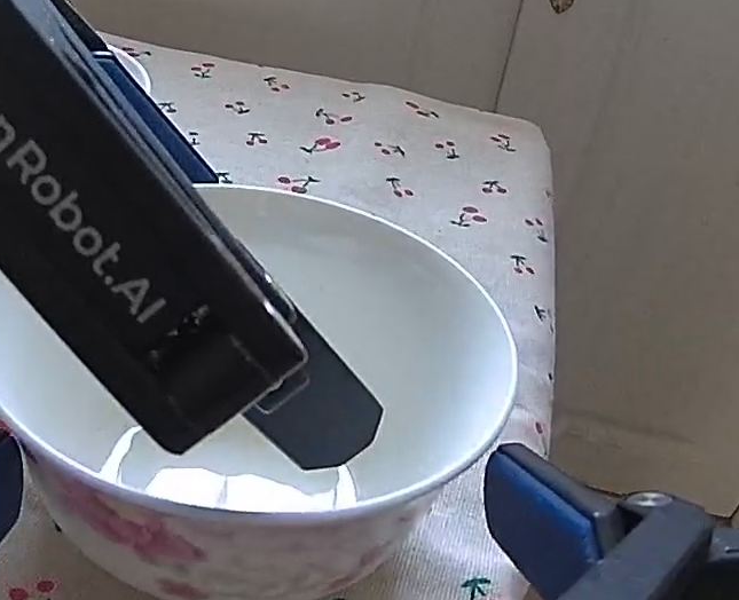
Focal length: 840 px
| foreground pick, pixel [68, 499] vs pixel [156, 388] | pixel [156, 388] |
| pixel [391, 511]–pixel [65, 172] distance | 3 inches |
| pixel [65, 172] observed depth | 3 inches |
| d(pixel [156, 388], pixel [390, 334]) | 4 inches |
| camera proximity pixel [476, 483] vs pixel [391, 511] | pixel [391, 511] |
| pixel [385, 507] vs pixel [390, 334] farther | pixel [390, 334] |
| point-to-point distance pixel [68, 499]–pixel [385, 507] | 2 inches |
